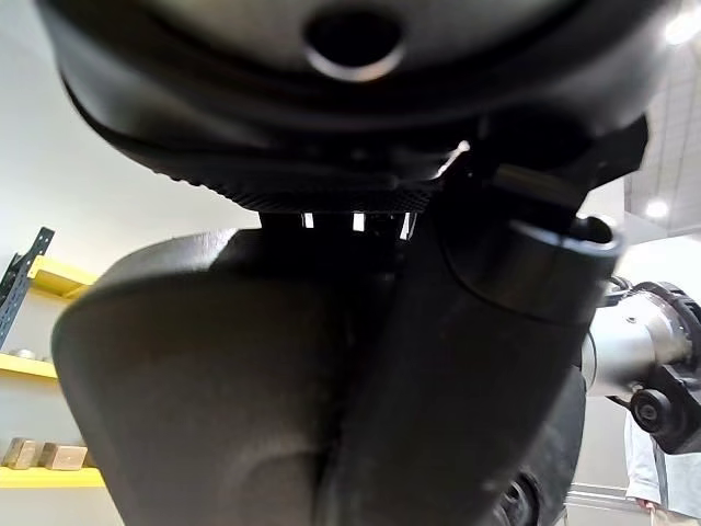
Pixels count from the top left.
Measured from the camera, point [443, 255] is 6.1cm away.
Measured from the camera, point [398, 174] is 6.1cm away.
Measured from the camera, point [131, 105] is 5.4cm away.
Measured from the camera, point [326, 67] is 5.0cm away.
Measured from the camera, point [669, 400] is 19.2cm away.
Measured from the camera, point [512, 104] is 5.0cm away.
